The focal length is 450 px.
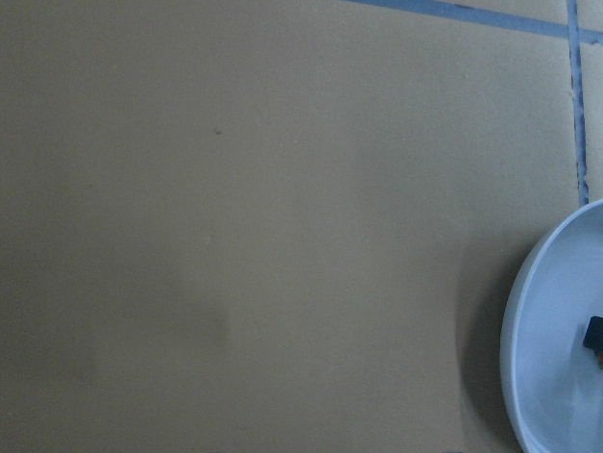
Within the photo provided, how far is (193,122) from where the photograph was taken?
219mm

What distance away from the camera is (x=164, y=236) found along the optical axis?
0.695 ft

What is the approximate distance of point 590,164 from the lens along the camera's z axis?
317mm

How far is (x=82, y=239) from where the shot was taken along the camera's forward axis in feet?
0.65

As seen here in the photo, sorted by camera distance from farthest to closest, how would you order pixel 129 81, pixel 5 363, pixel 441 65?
pixel 441 65 → pixel 129 81 → pixel 5 363

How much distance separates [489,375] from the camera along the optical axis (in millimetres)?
276

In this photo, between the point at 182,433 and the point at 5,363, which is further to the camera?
the point at 182,433

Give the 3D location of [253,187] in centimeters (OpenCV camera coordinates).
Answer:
(-2.5, -2.0, 22.8)

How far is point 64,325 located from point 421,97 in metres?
0.23

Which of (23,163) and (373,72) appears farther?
(373,72)

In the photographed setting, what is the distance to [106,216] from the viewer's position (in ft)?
0.67

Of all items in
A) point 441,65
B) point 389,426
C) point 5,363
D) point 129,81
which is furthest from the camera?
point 441,65

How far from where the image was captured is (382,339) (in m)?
0.25

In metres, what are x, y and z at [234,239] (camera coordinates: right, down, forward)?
(-0.033, 0.007, 0.224)

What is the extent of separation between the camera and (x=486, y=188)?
283mm

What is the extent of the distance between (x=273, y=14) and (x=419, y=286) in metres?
0.17

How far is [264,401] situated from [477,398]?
136 millimetres

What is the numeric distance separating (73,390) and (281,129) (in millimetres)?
158

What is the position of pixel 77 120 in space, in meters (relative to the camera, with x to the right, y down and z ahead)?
(-0.101, -0.048, 0.201)

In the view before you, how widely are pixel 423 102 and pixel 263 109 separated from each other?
10.1 centimetres

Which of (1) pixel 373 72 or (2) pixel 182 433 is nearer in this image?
(2) pixel 182 433

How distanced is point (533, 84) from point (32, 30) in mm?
294

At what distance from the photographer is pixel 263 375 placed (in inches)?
8.89
